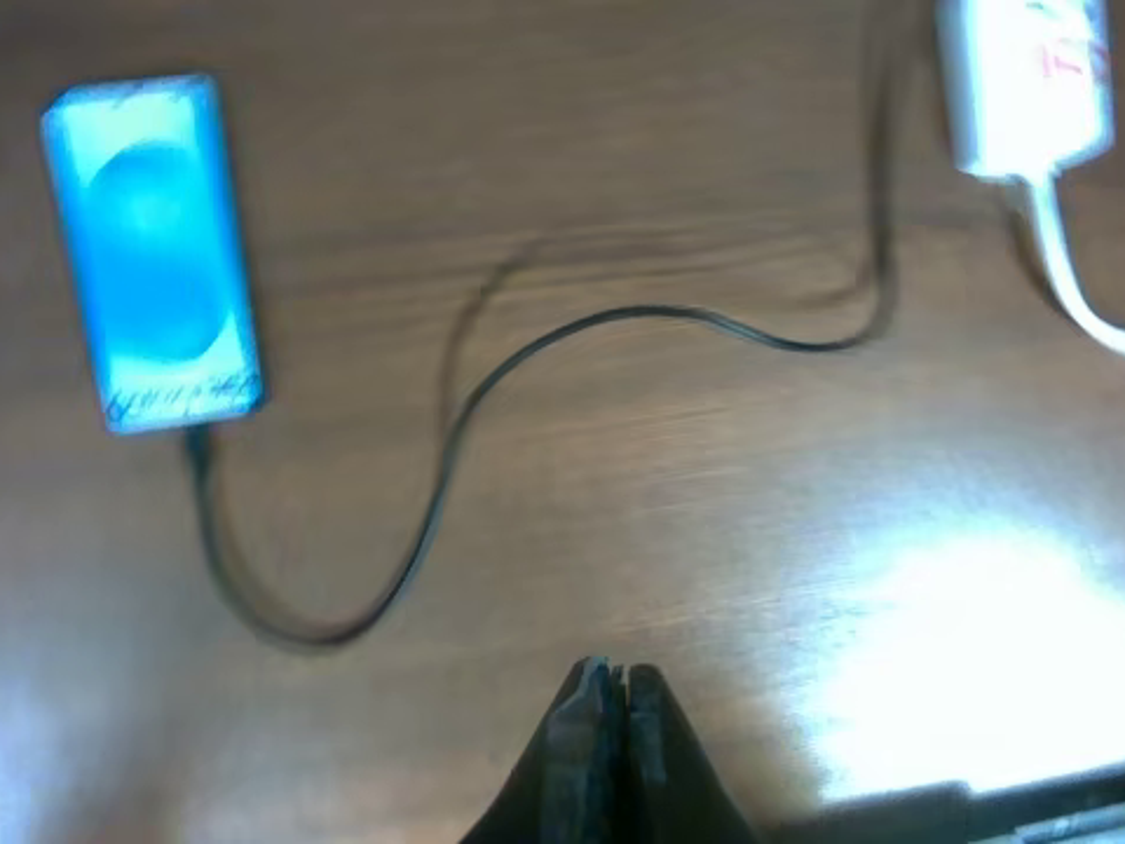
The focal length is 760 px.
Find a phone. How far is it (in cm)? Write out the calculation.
Location: (132, 132)
Endpoints: (125, 84), (178, 424)
Size in the image = sqrt((178 - 125)^2 + (424 - 84)^2) = 344 px
Actual size ≈ 16.6 cm
Distance from the camera = focal length * actual size / size in the image = 760 * 16.6 / 344 = 36.7 cm
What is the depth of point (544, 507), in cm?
39.6
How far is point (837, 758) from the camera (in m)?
0.420
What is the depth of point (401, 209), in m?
0.381
